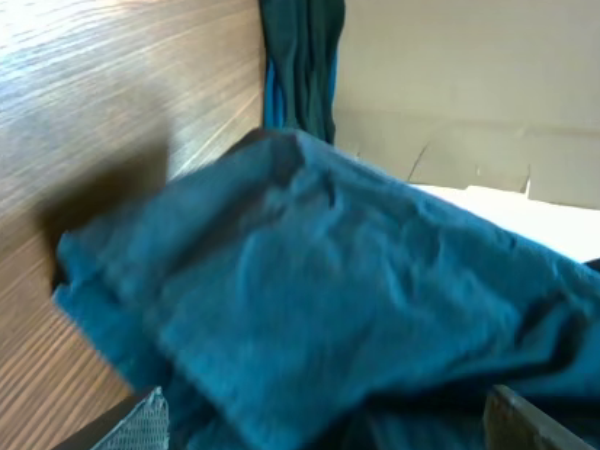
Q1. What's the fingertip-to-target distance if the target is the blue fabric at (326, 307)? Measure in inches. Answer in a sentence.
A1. Right now, the blue fabric at (326, 307) is 5.7 in from the gripper tips.

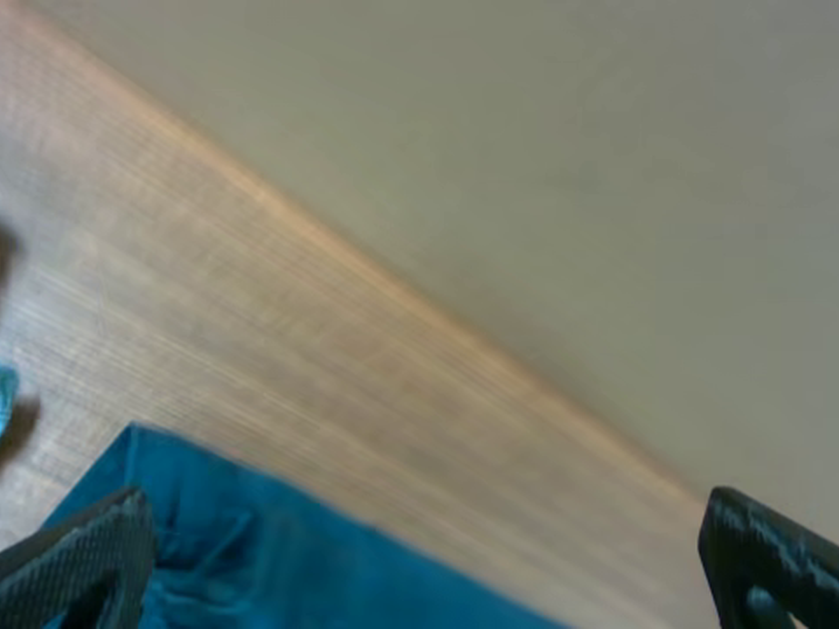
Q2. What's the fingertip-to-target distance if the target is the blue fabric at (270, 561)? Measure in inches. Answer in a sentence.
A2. Right now, the blue fabric at (270, 561) is 6.5 in from the gripper tips.

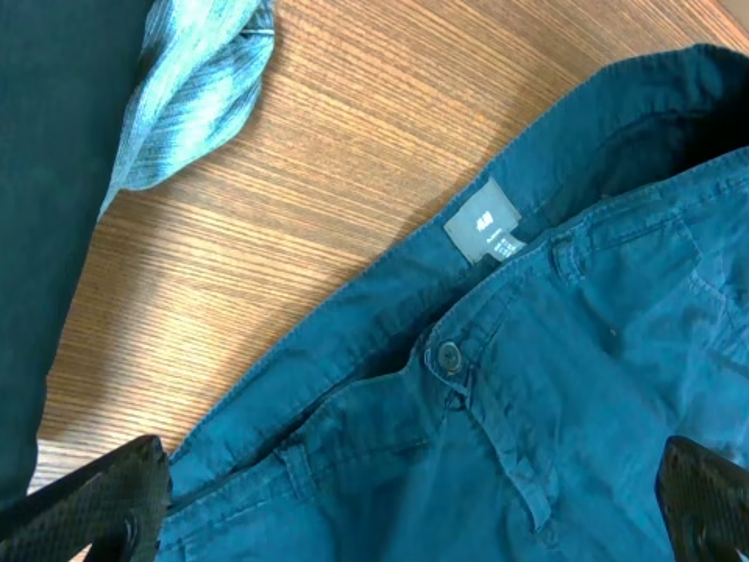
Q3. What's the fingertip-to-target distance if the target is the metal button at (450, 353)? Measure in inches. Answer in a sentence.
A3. Right now, the metal button at (450, 353) is 5.6 in from the gripper tips.

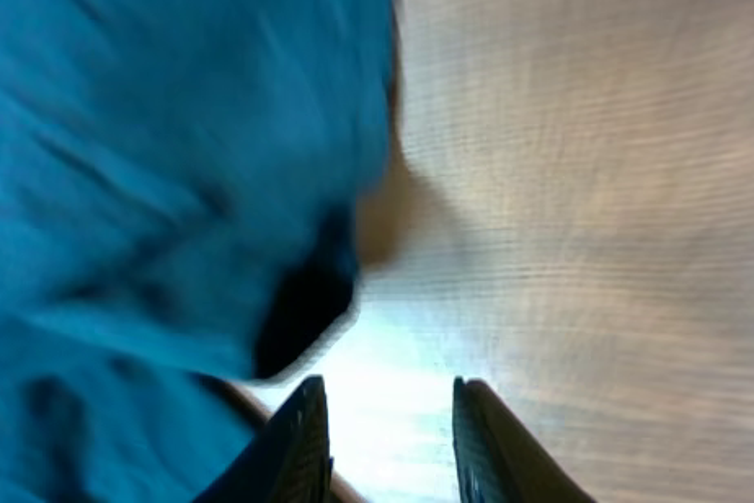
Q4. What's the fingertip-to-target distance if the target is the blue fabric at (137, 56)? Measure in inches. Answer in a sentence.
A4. Right now, the blue fabric is 5.6 in from the gripper tips.

